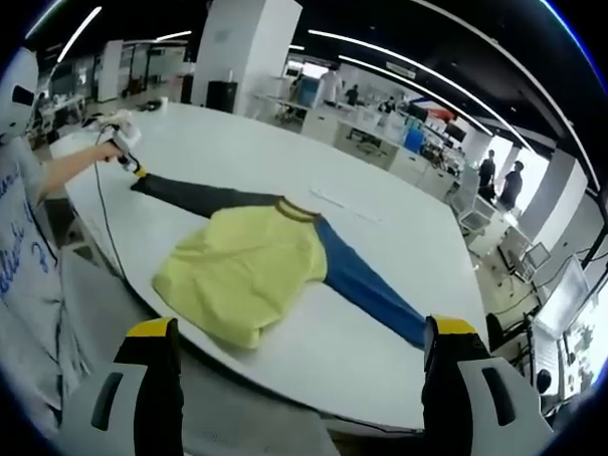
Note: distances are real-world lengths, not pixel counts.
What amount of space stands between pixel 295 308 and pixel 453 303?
1.545 ft

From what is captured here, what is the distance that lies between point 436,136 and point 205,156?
532.0 centimetres

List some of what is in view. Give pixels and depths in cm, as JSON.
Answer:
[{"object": "thin pale strip", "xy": [346, 205], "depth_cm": 71.0}, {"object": "white table", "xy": [285, 157], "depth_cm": 88.6}]

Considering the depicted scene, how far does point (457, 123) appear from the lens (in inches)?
162.20

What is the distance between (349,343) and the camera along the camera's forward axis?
0.346 meters

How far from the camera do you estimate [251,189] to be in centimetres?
63.2

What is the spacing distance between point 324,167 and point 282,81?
81.73 inches

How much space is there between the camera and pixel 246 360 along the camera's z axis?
0.278m

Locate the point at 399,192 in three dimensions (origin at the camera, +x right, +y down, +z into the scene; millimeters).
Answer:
(465, -174, 955)

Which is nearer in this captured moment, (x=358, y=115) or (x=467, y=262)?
(x=467, y=262)

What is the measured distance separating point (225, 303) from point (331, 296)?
20.9cm

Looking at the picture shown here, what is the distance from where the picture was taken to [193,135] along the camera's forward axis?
0.860m

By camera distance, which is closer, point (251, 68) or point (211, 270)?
point (211, 270)

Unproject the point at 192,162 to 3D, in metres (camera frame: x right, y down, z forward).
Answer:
(-0.401, -0.238, 0.667)

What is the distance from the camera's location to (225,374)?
0.827 ft

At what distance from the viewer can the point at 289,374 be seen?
0.279 metres

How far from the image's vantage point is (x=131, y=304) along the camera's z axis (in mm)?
270

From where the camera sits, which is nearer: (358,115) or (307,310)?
(307,310)
